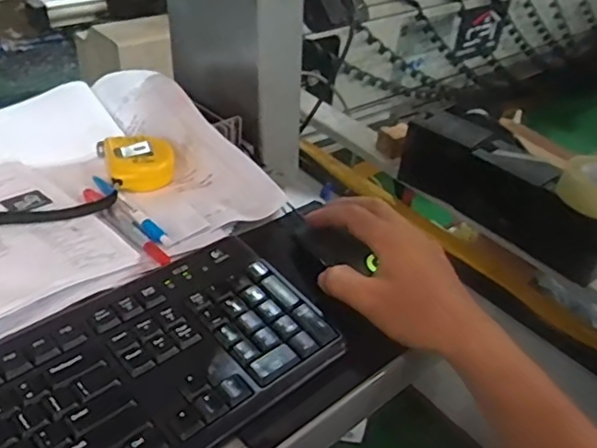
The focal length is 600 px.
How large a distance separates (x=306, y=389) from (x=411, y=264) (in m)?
0.116

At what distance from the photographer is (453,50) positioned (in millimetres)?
2698

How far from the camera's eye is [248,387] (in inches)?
15.78

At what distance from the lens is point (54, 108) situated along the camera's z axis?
2.179 feet

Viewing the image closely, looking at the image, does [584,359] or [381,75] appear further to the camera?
[381,75]

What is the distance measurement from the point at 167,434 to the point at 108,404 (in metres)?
0.043

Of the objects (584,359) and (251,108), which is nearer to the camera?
(251,108)

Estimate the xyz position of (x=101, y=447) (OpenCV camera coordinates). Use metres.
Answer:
(-0.116, 0.132, 0.355)

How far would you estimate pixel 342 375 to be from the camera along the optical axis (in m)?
0.445

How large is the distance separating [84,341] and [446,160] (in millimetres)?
866

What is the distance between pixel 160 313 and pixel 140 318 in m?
0.015

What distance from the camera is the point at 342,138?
1385 millimetres

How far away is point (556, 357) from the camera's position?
111.6 cm

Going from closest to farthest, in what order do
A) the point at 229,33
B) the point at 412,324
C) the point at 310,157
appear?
the point at 412,324 → the point at 229,33 → the point at 310,157

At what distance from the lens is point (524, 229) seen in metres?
1.055

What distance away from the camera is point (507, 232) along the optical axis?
109.5 cm

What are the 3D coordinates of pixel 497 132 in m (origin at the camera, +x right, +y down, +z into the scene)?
(0.399, -0.184, 1.205)

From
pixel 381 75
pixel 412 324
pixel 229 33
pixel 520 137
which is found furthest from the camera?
pixel 381 75

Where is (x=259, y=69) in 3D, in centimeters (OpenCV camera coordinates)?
(-4.1, -16.2, 63.1)

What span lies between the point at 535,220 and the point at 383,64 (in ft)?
5.077

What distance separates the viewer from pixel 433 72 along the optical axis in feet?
8.833

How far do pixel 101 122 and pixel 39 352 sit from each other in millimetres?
332

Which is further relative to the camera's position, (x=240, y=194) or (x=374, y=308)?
(x=240, y=194)
